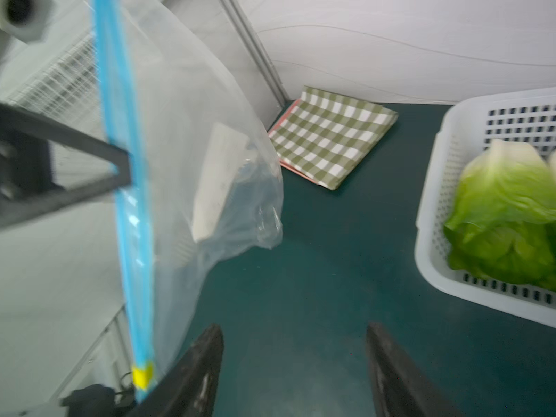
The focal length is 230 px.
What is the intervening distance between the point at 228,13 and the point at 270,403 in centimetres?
80.4

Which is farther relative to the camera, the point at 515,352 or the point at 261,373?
the point at 261,373

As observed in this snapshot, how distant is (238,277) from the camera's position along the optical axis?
0.504m

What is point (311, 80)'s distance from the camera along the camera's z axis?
669mm

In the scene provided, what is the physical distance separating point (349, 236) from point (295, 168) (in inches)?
8.79

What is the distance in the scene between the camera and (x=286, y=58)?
0.665m

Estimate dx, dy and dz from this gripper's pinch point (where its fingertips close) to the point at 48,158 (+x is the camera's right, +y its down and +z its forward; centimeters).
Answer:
(-13.9, -7.6, 4.7)

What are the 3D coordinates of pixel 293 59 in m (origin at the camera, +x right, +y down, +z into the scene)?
(0.046, -0.392, 0.649)

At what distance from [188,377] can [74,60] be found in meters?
0.613

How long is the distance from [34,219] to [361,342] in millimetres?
363

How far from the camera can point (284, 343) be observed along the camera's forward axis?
0.386 metres

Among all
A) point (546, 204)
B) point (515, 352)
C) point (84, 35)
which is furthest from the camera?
point (84, 35)

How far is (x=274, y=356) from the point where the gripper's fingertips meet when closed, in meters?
0.336

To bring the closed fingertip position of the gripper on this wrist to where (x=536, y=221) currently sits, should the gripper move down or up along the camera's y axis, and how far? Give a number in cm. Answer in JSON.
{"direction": "up", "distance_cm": 3.7}

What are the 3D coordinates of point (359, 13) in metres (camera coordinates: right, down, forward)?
(0.163, -0.361, 0.449)

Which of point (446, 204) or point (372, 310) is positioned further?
point (372, 310)

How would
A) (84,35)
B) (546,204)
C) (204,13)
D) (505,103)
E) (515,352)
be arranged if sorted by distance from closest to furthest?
(546,204)
(515,352)
(505,103)
(84,35)
(204,13)

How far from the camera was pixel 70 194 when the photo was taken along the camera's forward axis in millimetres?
143

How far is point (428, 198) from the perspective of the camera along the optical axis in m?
0.280

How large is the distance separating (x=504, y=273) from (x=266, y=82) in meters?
0.737

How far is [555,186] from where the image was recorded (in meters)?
0.228

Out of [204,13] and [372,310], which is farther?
[204,13]

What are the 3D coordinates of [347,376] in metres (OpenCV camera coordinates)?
(0.096, 0.214, 0.318)

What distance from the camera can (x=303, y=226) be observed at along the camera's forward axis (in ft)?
1.609

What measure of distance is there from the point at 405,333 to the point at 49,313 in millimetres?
735

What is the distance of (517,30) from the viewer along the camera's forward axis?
1.094ft

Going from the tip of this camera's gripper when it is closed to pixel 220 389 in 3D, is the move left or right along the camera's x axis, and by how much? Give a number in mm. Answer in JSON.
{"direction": "left", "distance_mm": 100}
